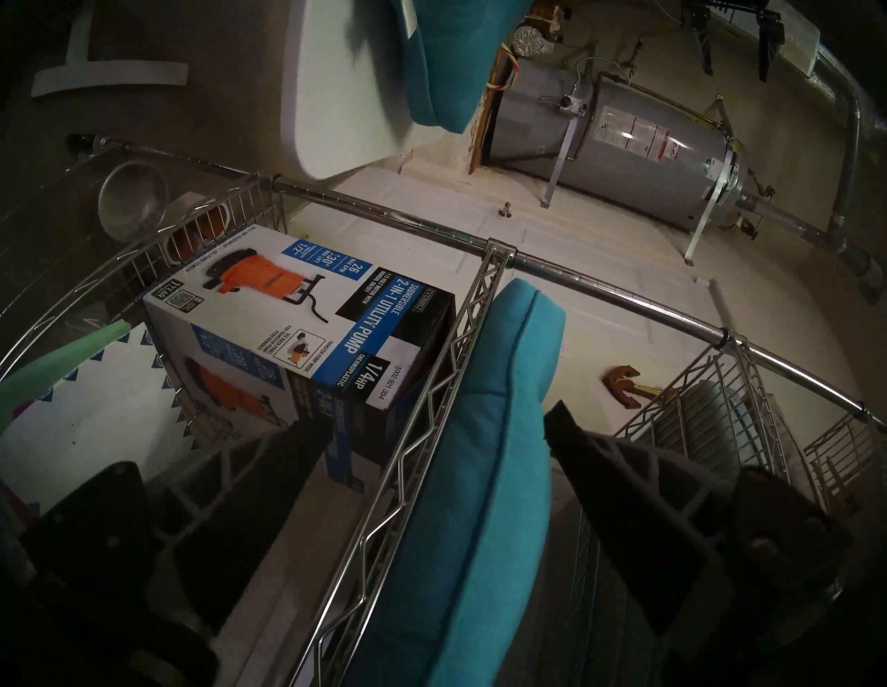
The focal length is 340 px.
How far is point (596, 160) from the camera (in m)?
1.709
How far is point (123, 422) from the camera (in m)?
0.320
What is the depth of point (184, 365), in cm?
40.7
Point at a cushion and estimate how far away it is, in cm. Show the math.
Position in the image: (494, 456)
Edge pixels: (425, 480), (547, 527)
Span in pixels = √((547 - 425)² + (527 - 480)²) = 131 px
Physical span ≈ 8.7 cm
Distance = focal length · physical span / span in pixels = 340 · 8.7 / 131 = 22.6 cm
